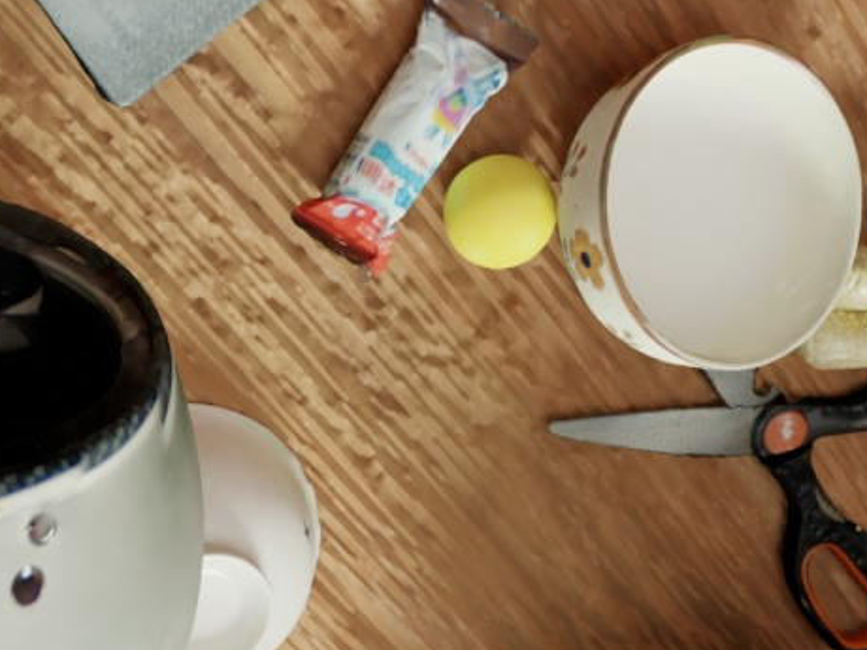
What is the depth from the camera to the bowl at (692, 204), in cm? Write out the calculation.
Opposite edges: (713, 37), (715, 370)
Real size parallel to the image plane ≈ 11.9 cm
Size in pixels = √((715 - 713)² + (370 - 37)²) = 333 px
Focal length ≈ 1730 px
Depth = focal length · real size / size in pixels = 1730 · 11.9 / 333 = 61.8 cm
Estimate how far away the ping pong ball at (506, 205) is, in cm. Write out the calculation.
Opposite edges: (499, 154), (499, 270)
Real size parallel to the image plane ≈ 4.2 cm
Size in pixels = 270 - 154 = 116 px
Depth = focal length · real size / size in pixels = 1730 · 4.2 / 116 = 62.6 cm
